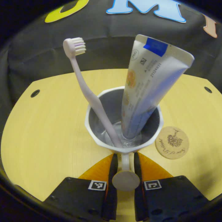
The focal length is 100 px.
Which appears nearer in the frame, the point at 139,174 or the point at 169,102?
the point at 139,174

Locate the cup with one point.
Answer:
(98,140)

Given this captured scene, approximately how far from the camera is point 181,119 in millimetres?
228

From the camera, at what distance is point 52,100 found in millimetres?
316

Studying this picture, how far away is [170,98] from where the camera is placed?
28.4cm

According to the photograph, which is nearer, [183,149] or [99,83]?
[183,149]

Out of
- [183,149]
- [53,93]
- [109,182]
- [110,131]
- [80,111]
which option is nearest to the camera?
[109,182]

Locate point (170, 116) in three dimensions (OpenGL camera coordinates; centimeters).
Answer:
(16.4, -1.6, -23.6)

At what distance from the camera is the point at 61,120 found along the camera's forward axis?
0.815 feet

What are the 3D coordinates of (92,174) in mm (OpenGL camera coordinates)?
(-21, -72, -79)

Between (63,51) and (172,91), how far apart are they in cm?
56.0

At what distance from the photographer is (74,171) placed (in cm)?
15.8

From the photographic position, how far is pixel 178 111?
247mm

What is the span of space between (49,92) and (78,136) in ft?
0.940

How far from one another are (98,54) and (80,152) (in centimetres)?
46.5

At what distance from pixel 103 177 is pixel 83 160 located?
120mm

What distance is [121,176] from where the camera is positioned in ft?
0.243

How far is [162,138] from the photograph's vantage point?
194 millimetres
